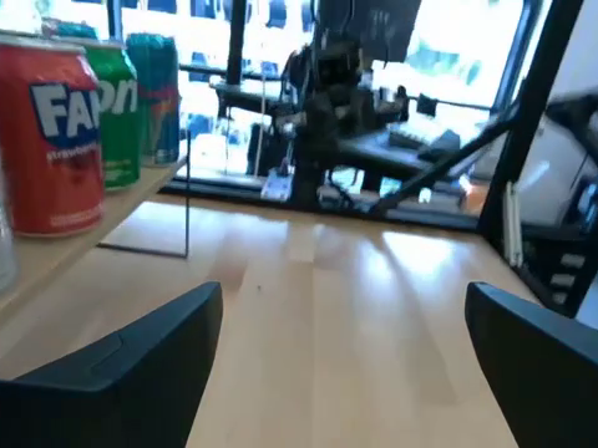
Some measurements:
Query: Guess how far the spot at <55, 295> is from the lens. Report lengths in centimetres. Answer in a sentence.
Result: The camera is separated from the spot at <55, 295> by 45.2 centimetres.
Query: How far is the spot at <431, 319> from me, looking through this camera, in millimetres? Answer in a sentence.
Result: The camera sees the spot at <431, 319> at a depth of 503 millimetres.
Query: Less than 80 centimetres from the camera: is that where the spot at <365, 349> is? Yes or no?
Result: yes
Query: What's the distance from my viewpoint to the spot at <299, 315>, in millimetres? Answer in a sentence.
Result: The spot at <299, 315> sits 475 millimetres from the camera.
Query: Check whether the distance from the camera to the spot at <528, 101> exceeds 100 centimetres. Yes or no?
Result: no
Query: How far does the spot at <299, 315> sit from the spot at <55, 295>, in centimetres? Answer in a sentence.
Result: The Euclidean distance from the spot at <55, 295> to the spot at <299, 315> measures 27.7 centimetres.
